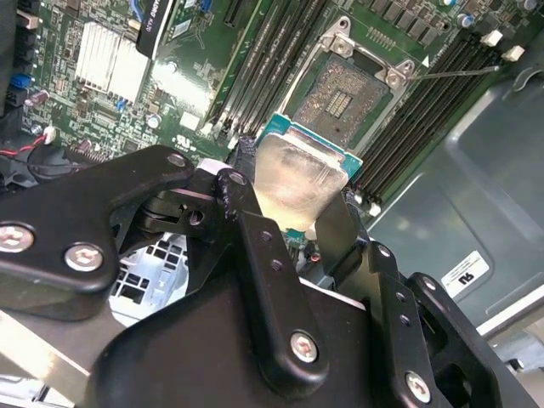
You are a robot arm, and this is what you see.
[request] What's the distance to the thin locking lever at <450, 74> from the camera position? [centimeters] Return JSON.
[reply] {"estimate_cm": 23.8}
